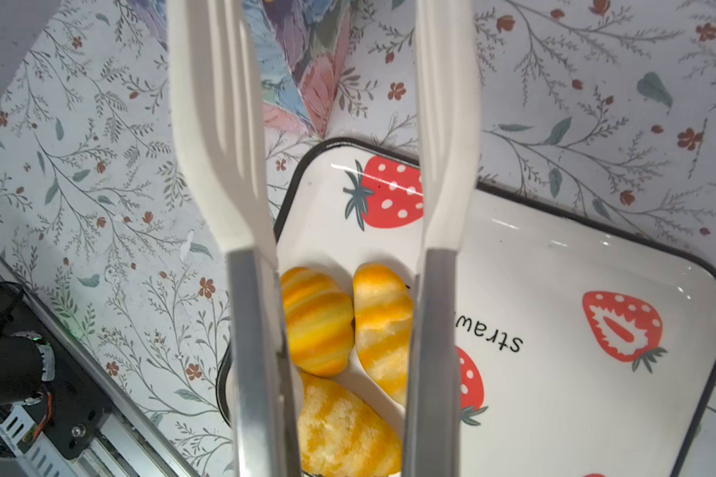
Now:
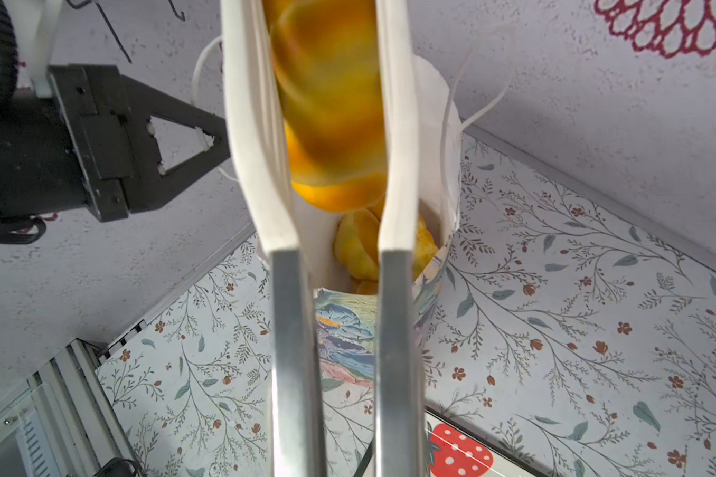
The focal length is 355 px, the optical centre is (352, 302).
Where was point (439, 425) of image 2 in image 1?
[371, 160]
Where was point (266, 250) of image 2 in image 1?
moved
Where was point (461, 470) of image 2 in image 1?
[402, 212]
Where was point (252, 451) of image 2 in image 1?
[148, 244]
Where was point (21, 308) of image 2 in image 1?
out of view
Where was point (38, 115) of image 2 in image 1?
moved
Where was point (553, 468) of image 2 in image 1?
[521, 185]
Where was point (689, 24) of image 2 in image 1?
out of view
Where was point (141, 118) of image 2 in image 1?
out of view
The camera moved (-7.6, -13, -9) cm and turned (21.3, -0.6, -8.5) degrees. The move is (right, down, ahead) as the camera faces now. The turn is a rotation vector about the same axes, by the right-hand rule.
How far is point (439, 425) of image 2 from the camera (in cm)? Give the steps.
In image 1: (371, 160)
Lens distortion: small, but non-square pixels can throw off triangulation
Depth ≈ 42.3 cm
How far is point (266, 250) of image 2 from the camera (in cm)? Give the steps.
In image 1: it moved, so can't triangulate
Depth ≈ 6.8 cm
